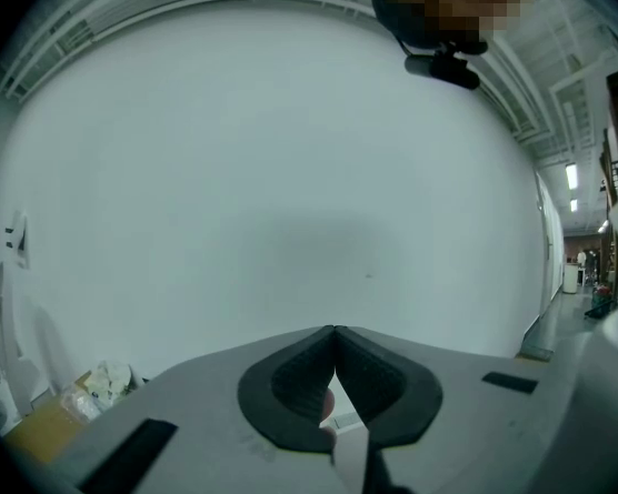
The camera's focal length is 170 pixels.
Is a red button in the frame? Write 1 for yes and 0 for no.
0
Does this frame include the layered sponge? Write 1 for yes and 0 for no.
0
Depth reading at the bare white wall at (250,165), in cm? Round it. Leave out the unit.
40
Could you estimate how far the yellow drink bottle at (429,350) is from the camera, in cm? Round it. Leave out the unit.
yellow drink bottle not found
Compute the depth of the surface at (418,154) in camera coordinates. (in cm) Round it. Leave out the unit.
50
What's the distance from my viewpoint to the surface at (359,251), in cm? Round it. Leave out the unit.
44
